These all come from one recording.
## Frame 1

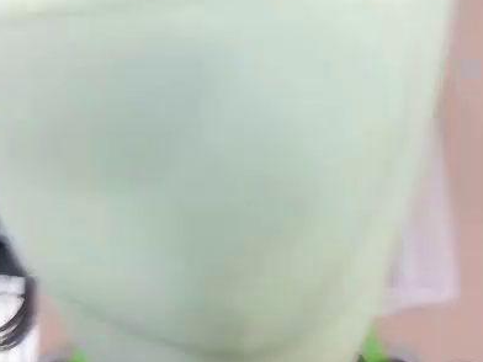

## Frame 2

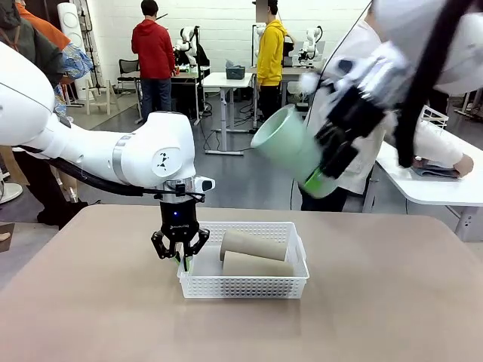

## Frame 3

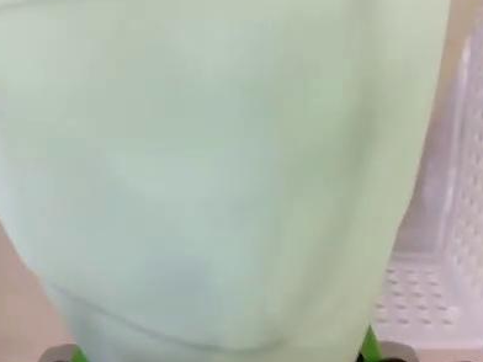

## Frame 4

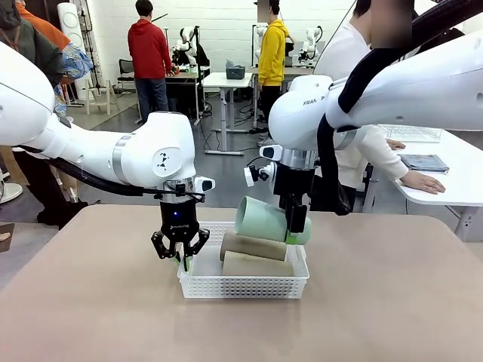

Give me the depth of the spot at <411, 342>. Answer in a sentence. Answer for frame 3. It's 19.6 cm away.
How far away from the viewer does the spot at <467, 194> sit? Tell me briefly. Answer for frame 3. 23.1 cm.
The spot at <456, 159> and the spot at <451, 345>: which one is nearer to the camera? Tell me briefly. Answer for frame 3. The spot at <451, 345>.
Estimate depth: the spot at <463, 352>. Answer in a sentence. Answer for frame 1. It's 41.9 cm away.
